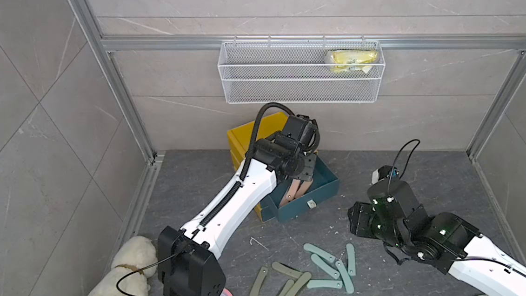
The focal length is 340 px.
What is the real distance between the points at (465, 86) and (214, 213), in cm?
91.6
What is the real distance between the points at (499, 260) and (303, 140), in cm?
38.8
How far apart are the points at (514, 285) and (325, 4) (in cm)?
75.3
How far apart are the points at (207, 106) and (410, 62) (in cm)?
65.1
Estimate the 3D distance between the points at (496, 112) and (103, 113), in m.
1.222
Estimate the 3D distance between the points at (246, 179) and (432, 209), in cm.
73.3
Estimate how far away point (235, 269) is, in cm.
94.9
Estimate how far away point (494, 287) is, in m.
0.469
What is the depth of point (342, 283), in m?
0.914
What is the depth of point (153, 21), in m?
0.907
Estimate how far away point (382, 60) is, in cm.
88.1
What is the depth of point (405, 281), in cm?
91.8
